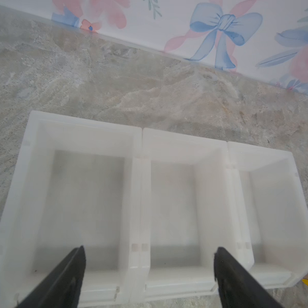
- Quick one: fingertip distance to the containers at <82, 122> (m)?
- approx. 0.151 m
